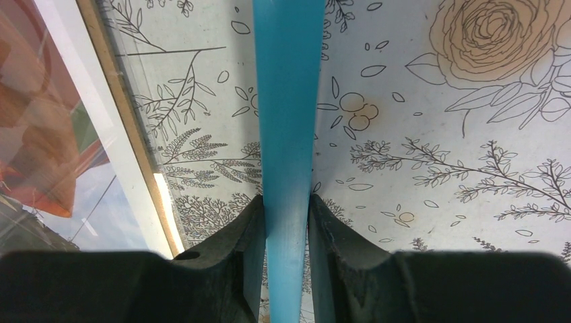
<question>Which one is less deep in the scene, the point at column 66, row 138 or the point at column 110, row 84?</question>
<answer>The point at column 110, row 84.</answer>
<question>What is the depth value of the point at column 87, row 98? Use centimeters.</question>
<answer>~12.8 cm.</answer>
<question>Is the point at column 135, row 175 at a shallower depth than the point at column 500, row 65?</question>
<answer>No.</answer>
